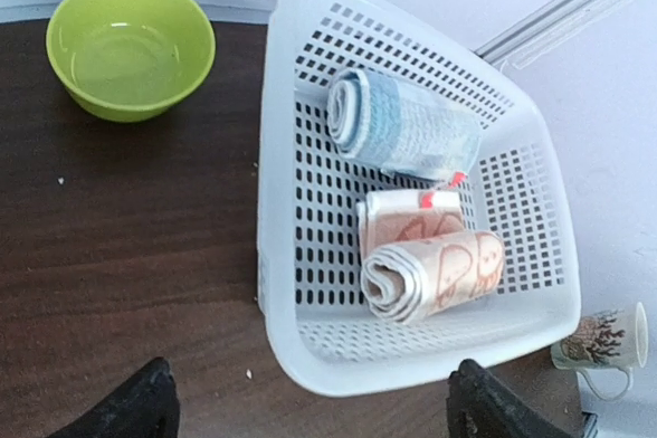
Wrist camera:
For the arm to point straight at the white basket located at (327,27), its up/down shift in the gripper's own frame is 9 centimetres up.
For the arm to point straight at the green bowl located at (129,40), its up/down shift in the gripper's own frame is 9 centimetres up.
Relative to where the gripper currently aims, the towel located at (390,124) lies 6 centimetres right and 1 centimetre up.
